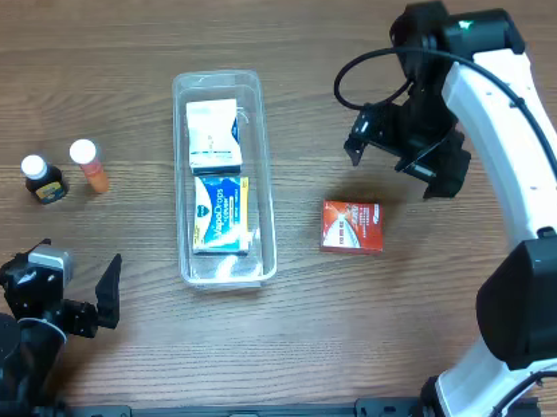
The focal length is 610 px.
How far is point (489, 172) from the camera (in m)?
0.52
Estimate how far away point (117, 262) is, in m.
0.76
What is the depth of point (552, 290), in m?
0.44
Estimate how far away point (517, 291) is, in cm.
45.4
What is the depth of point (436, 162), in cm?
69.8
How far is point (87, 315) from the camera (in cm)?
69.3
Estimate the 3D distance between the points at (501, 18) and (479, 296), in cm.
25.3
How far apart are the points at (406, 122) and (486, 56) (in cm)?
14.6
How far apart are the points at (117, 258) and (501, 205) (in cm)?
44.3
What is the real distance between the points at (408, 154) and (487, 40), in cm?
18.3
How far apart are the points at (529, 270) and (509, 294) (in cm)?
4.1
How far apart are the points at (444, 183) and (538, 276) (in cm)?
28.5
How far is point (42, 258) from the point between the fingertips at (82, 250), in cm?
5.2
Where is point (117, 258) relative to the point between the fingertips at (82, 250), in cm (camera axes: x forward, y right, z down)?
-2.2, 4.8, 0.7
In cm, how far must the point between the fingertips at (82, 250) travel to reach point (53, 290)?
8.1
